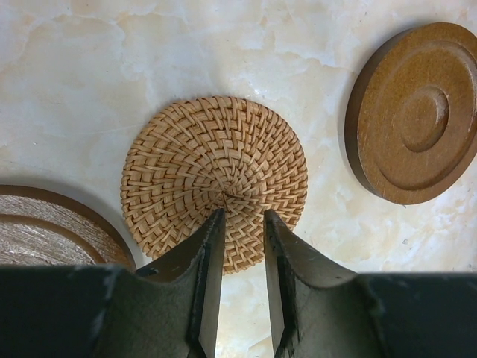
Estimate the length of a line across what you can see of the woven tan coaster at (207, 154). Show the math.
True size ≈ 9.6 cm
Edges: (126, 163), (304, 200)
Apparent size = √((304 − 126)² + (200 − 163)²) = 182 px
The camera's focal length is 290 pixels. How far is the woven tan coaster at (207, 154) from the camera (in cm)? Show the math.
Distance = focal length × true size / apparent size = 290 × 9.6 / 182 = 15.3 cm
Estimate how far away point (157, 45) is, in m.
0.13
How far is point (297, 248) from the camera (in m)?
0.09
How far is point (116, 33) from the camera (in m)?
0.12
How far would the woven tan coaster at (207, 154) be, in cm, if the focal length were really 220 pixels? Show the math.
Distance = focal length × true size / apparent size = 220 × 9.6 / 182 = 11.6 cm
